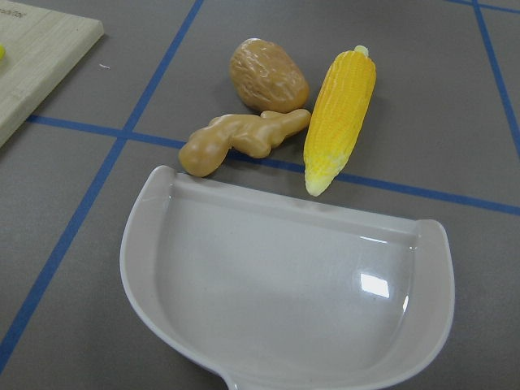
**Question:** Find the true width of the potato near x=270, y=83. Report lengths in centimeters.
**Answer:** 6.2 cm

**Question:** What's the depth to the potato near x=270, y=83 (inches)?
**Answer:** 14.1 in

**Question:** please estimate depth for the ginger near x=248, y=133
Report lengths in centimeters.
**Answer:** 33.8 cm

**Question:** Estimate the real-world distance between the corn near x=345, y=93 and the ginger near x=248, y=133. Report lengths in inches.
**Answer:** 3.9 in

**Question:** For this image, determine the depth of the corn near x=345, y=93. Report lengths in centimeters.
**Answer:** 35.0 cm

